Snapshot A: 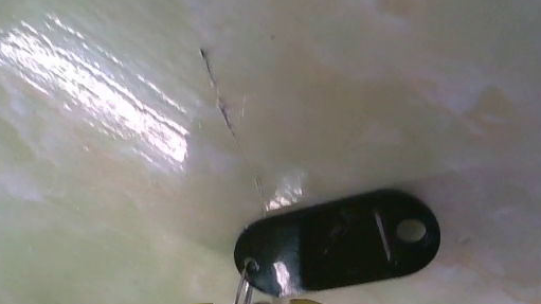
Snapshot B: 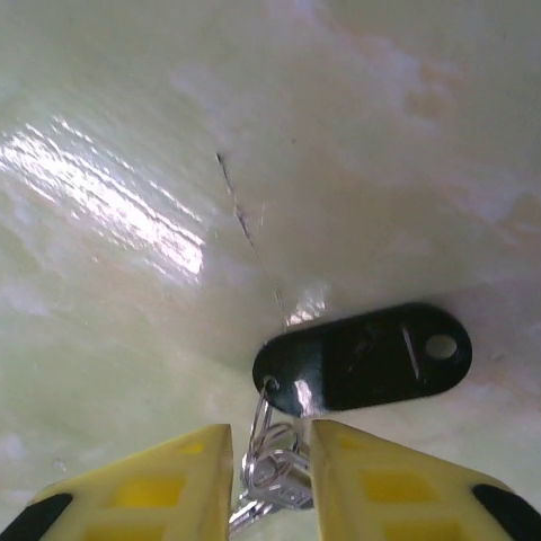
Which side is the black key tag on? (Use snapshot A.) right
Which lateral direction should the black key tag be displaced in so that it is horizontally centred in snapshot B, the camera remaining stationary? left
